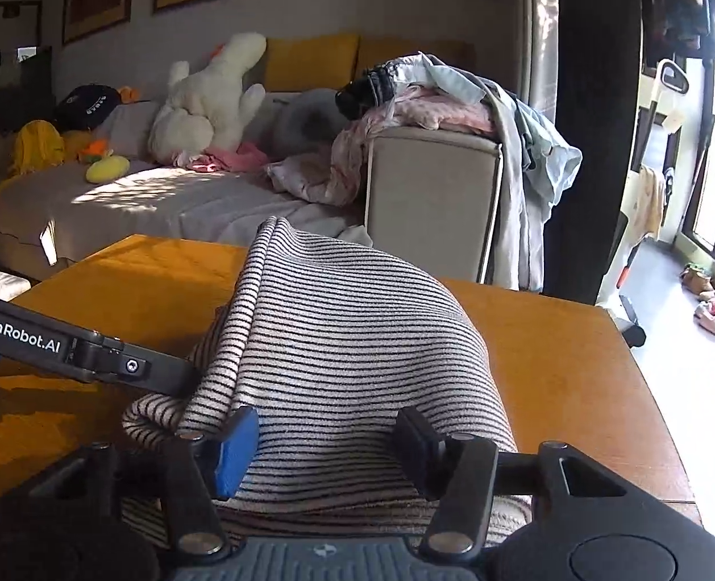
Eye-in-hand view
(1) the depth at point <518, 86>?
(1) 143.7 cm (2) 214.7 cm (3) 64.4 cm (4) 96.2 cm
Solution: (4) 96.2 cm
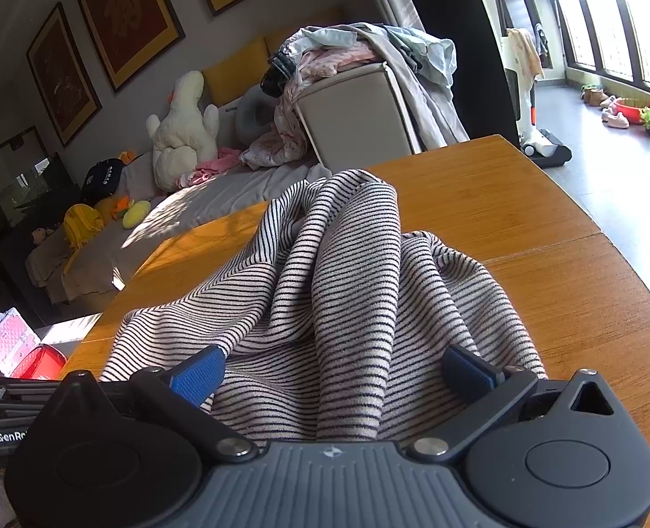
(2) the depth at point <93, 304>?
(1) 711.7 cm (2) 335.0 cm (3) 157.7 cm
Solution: (3) 157.7 cm
